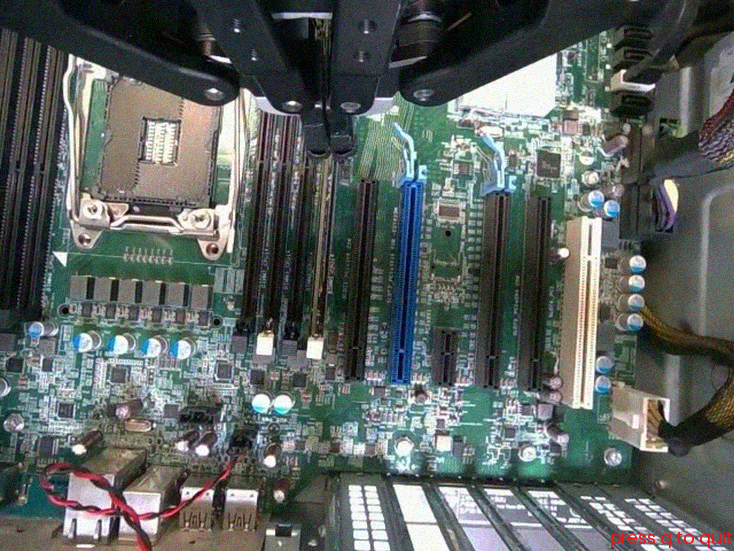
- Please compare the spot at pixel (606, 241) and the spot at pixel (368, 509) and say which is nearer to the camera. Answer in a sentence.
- The spot at pixel (368, 509) sits closer.
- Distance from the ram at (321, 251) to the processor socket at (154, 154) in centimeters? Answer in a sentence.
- I'd say 8.8 cm.
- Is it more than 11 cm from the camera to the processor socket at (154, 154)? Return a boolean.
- True
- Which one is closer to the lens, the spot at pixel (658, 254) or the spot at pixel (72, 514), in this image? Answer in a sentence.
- It looks like the spot at pixel (72, 514) is nearer.
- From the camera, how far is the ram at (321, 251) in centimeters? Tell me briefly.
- About 20.5 cm from the camera.
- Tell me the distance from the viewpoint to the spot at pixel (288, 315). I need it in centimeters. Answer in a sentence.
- It's about 20.1 cm away.
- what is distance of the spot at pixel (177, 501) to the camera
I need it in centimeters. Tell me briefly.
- Estimated at 18.3 cm.
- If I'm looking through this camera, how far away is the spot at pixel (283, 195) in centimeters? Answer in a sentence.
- The camera is 20.4 cm from the spot at pixel (283, 195).
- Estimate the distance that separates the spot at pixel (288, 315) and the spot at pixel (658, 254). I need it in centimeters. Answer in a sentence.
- I'd say 17.6 cm.
